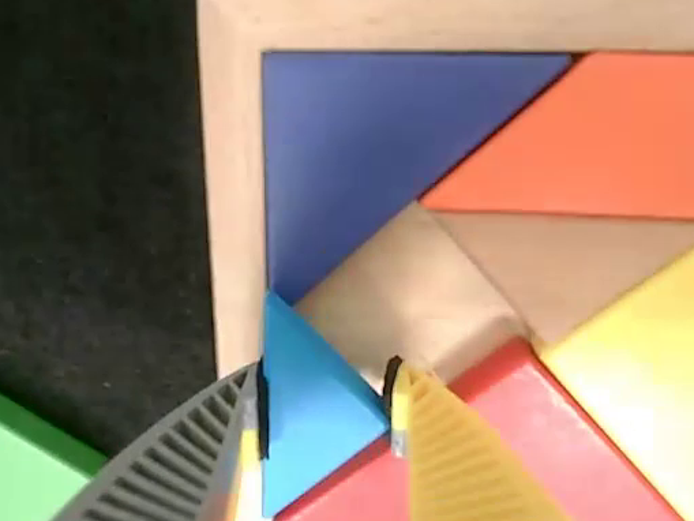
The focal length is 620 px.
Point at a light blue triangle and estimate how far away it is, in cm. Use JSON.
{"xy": [306, 407], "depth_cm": 11.4}
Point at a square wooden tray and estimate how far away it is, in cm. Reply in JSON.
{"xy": [231, 176], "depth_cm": 11.2}
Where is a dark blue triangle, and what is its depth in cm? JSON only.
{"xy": [355, 147], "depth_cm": 10.8}
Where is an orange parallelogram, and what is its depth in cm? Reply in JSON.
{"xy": [599, 132], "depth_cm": 10.4}
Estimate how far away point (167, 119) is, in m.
0.115
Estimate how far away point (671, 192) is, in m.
0.107
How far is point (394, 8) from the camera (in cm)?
9.8
